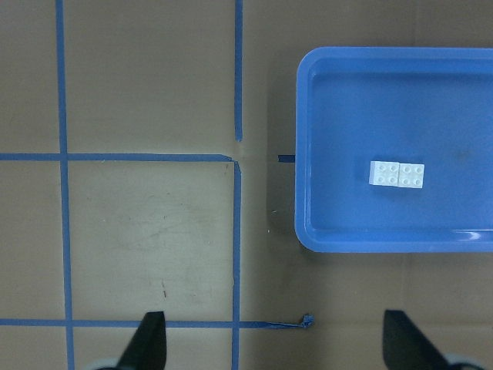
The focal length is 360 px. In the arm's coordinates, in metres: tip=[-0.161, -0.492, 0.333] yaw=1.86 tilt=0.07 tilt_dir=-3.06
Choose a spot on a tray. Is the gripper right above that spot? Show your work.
Tray: pixel (390, 104)
Where the gripper would land: (256, 216)
Gap right in the image ≈ 0.187 m
Gap up in the image ≈ 0.152 m
Image right, in the arm's axes = (cos(yaw), sin(yaw)) = (cos(1.86), sin(1.86)) = (-0.285, 0.958)
Image up, in the arm's axes = (-sin(yaw), cos(yaw)) = (-0.958, -0.285)
Move = gap right · image right + gap up · image up = 0.187 · (-0.285, 0.958) + 0.152 · (-0.958, -0.285) = (-0.199, 0.136) m
Target = tip + move = (-0.161, -0.492) + (-0.199, 0.136) = (-0.360, -0.356) m
Distance to move = √((-0.199)² + 0.136²) = 0.241 m
Lined up (within 0.02 m)? 0.241 ≥ 0.02, so no
